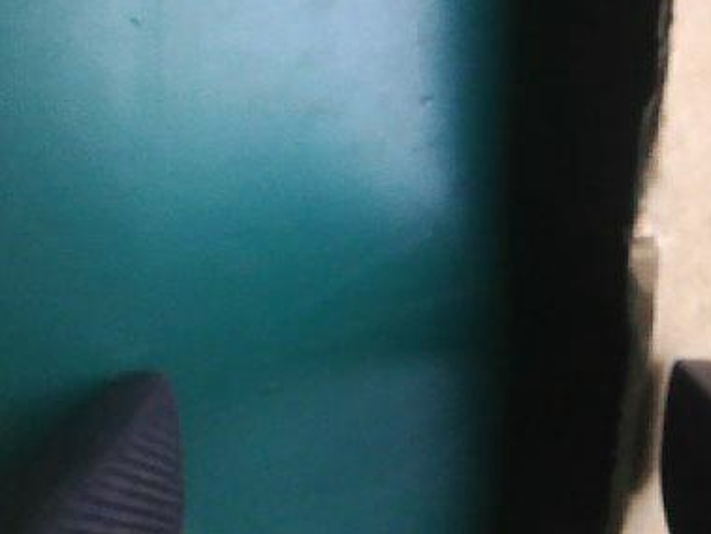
Query: i need the depth for the spot at column 189, row 516
Result: About 12.4 cm
Query: how far behind the spot at column 44, row 487, depth-wise, is the spot at column 189, row 367?
Result: About 2.6 cm
Query: the depth at the spot at column 702, row 440?
Result: About 10.4 cm
Query: As seen in the photo, which lies farther from the camera: the spot at column 497, row 518 or the spot at column 51, row 358?
Result: The spot at column 497, row 518
